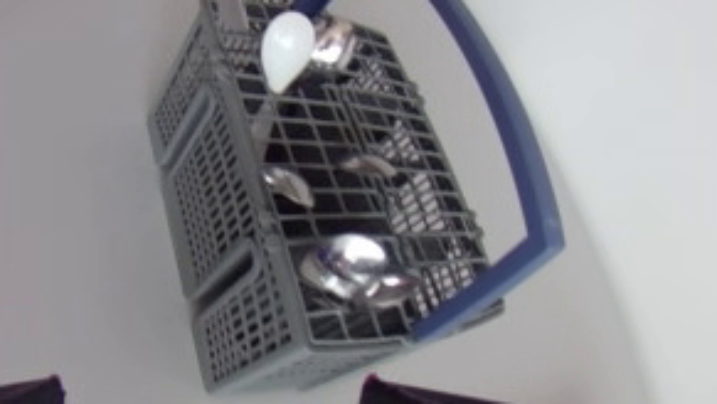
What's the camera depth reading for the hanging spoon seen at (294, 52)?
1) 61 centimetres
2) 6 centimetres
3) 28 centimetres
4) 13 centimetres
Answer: 3)
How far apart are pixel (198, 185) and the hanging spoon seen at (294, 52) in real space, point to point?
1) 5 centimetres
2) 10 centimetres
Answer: 2)
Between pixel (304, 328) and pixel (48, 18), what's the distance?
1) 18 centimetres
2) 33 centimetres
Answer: 2)
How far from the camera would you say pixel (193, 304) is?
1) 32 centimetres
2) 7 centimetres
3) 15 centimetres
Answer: 1)
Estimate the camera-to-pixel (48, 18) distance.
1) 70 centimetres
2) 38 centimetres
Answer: 2)
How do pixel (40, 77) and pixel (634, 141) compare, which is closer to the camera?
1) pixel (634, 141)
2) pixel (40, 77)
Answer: 2)
